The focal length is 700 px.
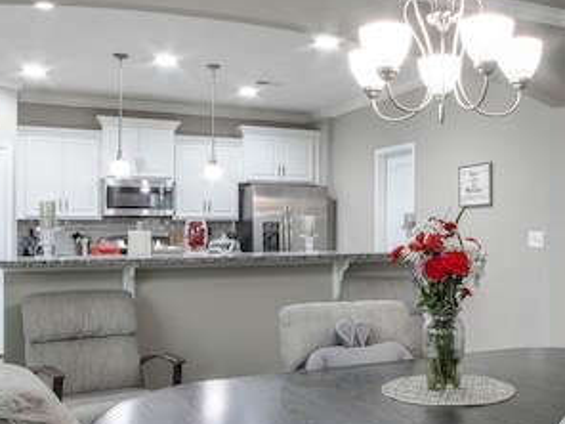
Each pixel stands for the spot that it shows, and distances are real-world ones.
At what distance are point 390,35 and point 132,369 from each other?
6.93 ft

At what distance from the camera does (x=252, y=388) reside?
2242 mm

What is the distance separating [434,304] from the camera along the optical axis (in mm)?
2034

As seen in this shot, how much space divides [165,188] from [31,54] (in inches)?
85.3

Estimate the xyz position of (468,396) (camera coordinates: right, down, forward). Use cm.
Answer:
(55, 55, 200)

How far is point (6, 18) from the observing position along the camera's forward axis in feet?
16.5

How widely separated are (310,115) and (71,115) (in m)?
2.59

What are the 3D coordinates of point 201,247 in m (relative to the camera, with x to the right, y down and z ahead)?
(-0.53, 0.24, 4.88)

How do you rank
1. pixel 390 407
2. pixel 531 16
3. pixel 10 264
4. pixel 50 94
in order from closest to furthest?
1. pixel 390 407
2. pixel 10 264
3. pixel 531 16
4. pixel 50 94

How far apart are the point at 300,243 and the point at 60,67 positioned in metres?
2.94

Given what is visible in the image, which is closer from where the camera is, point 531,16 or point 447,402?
point 447,402

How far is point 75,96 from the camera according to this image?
7.68m

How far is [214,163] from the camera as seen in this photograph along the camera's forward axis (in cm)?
690

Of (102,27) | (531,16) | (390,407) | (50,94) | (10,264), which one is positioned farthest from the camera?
(50,94)

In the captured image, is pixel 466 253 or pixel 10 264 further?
pixel 10 264

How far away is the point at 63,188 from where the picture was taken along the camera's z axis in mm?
7536

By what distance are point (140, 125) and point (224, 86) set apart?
1186mm

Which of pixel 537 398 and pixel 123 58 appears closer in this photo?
pixel 537 398

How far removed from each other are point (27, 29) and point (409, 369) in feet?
13.3

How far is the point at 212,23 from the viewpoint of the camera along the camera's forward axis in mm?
4965

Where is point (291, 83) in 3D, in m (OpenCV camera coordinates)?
(0.10, -1.23, 6.77)

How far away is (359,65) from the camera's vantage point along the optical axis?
2.44 metres

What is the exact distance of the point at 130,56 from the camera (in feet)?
19.5
